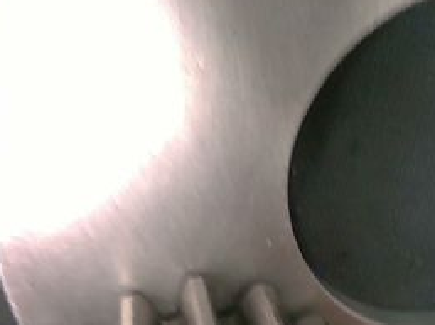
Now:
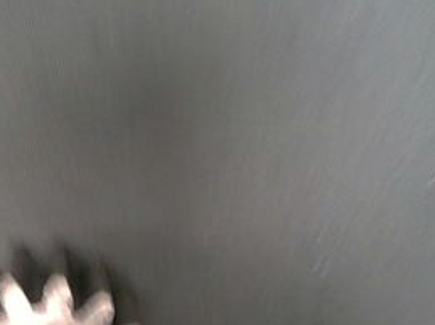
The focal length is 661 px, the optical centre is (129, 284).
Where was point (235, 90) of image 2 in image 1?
out of view
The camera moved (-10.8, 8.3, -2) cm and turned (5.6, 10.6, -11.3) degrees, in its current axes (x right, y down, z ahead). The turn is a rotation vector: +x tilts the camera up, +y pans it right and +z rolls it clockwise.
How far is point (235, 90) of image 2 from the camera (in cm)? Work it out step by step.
Match in image 1: out of view, so can't triangulate
Depth by eye ≈ 13.2 cm
